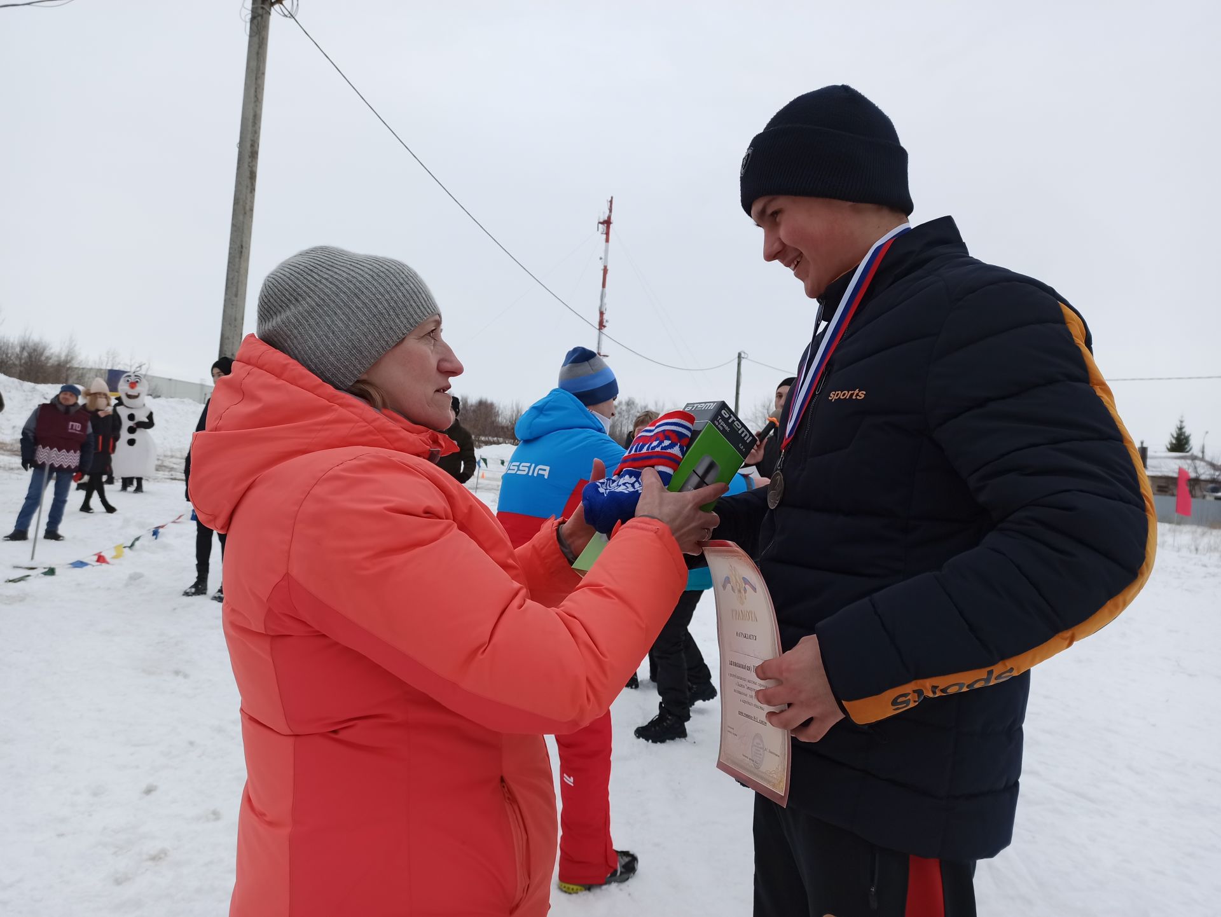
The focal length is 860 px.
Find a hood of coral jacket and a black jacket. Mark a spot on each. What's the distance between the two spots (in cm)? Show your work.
Hood of coral jacket: pixel (282, 430), depth ≈ 104.7 cm
Black jacket: pixel (946, 540), depth ≈ 104.4 cm
Difference in the image plane ≈ 82.1 cm
Depth difference = 104.7 - 104.4 = 0.3 cm
Distance = √(difference in the image plane² + depth difference²) = √(82.1² + 0.3²) = 82.1 cm
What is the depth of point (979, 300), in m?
1.018
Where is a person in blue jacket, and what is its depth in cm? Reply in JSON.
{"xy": [521, 516], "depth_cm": 259.4}
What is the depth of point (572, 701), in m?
0.989
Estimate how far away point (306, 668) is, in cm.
102.1
